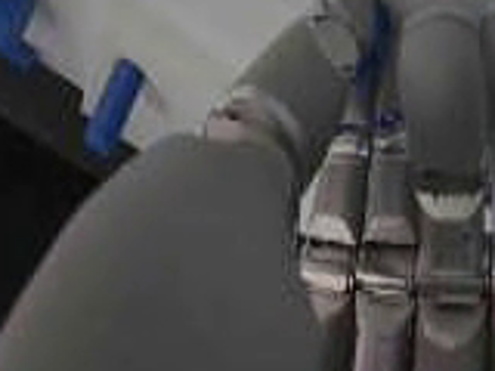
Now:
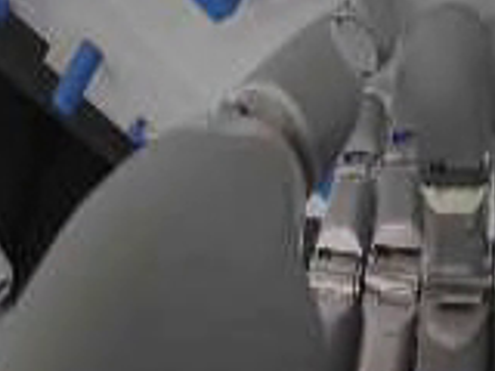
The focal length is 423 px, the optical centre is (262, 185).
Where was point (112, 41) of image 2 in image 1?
[153, 51]
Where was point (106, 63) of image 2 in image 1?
[149, 83]
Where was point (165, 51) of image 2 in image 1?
[220, 45]
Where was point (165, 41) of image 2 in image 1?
[219, 31]
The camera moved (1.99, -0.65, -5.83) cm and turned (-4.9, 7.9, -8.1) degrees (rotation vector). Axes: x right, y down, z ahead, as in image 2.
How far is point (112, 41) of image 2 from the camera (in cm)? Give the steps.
In image 1: (153, 51)
Lens distortion: too large to triangulate
Depth by eye ≈ 22.9 cm
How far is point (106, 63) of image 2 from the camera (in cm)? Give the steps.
In image 1: (149, 83)
Lens distortion: too large to triangulate
Depth by eye ≈ 25.7 cm
